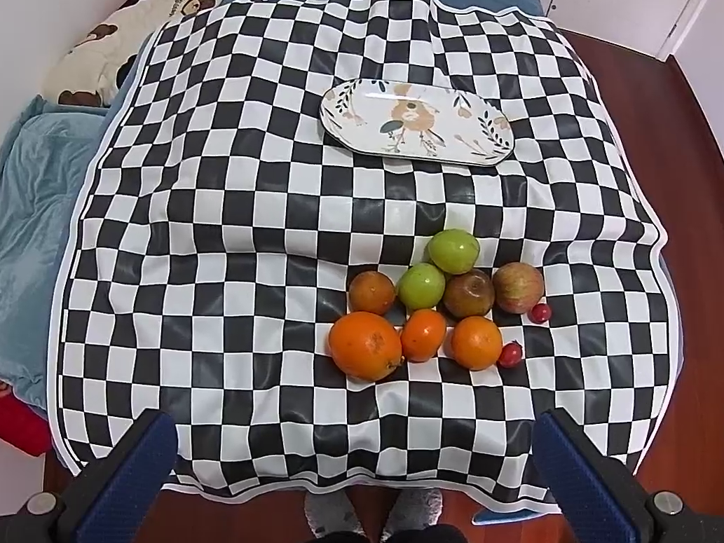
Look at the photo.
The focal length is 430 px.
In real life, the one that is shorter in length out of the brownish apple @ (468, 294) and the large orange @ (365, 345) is the brownish apple.
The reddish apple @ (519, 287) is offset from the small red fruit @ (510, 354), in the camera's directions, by 1.4 centimetres to the right, 8.1 centimetres up and 1.0 centimetres forward.
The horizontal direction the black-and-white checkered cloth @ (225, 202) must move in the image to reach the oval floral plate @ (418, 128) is right.
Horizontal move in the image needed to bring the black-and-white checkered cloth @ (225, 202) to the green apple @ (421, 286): right.
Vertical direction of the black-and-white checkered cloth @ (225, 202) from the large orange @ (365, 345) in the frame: up
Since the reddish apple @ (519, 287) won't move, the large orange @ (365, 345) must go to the right in the image to meet it.
